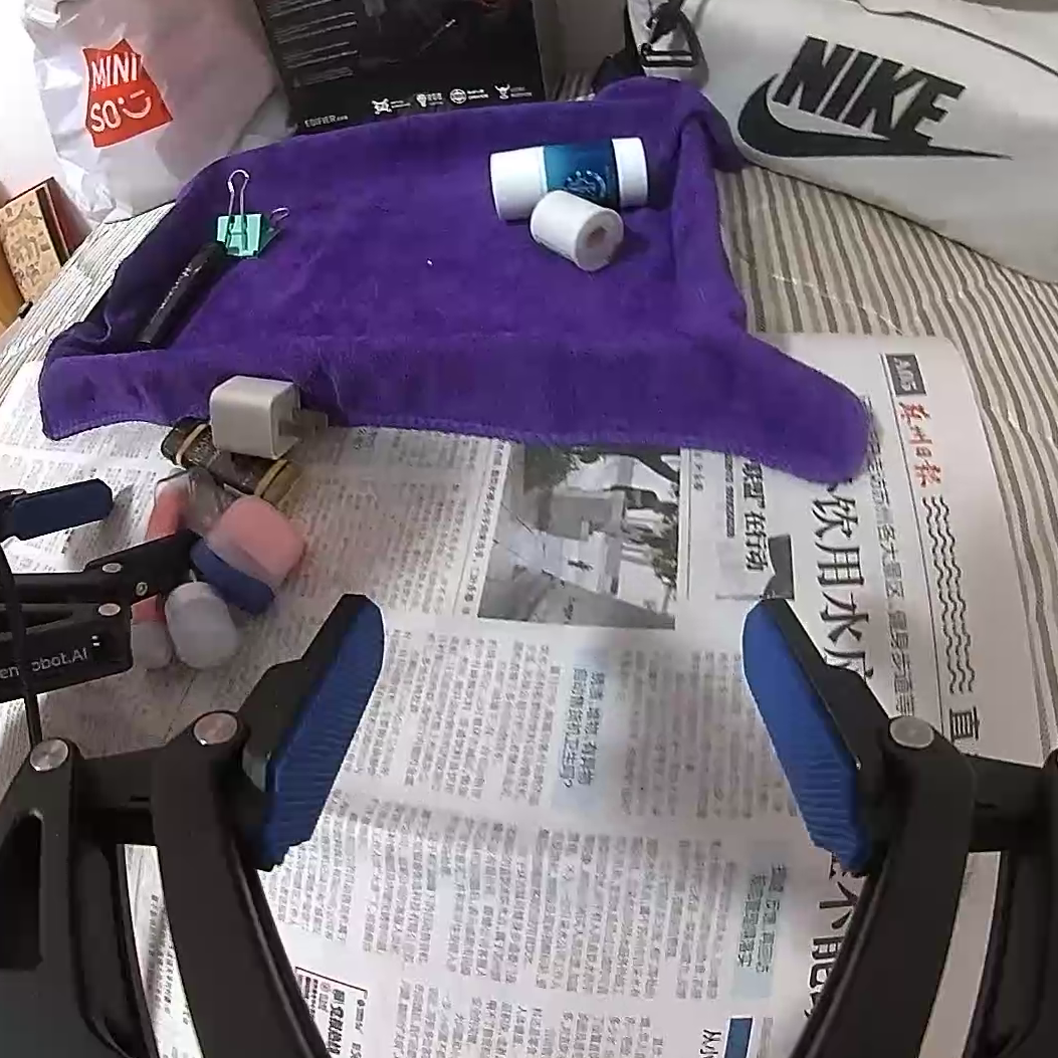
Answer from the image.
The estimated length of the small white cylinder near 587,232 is 4 centimeters.
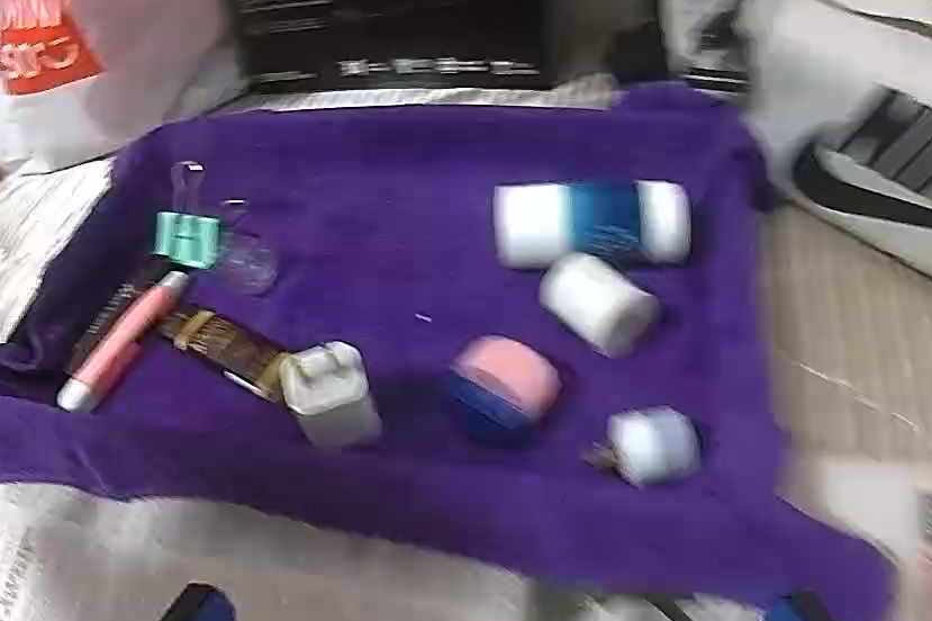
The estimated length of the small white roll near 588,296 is 4 centimeters.
